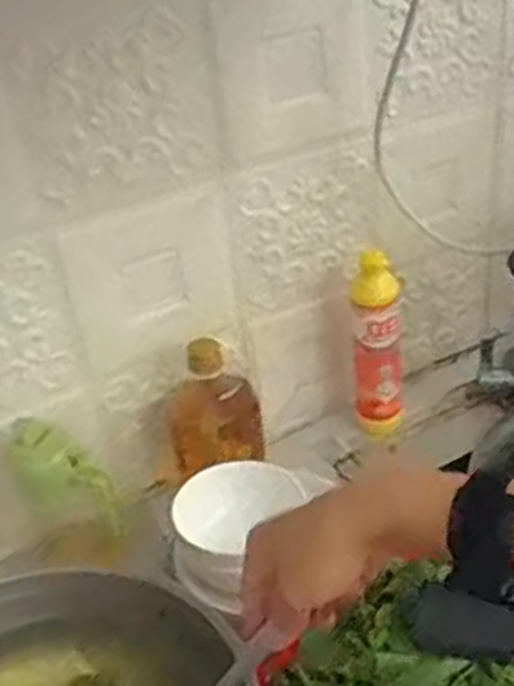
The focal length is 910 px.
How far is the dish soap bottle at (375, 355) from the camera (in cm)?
108.5
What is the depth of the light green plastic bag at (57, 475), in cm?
87.2
